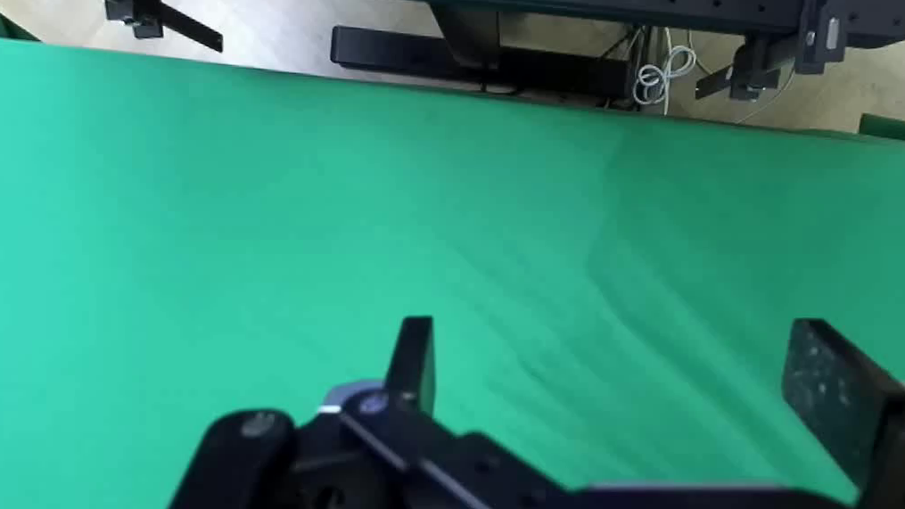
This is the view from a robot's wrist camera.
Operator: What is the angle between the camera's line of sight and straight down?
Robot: about 10°
